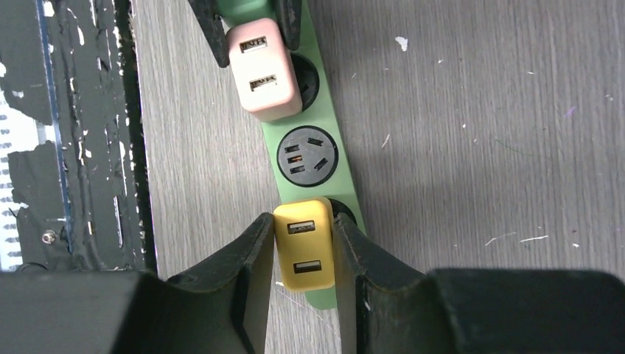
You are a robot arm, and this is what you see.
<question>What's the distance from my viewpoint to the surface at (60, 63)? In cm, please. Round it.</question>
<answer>24 centimeters</answer>
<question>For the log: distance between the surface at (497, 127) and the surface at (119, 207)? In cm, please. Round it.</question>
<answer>27 centimeters</answer>
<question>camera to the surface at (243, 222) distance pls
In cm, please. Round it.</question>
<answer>23 centimeters</answer>
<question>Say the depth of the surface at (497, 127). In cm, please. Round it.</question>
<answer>20 centimeters</answer>
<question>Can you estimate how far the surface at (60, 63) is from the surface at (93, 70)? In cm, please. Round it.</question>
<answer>3 centimeters</answer>
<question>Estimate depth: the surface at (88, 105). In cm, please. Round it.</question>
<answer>24 centimeters</answer>
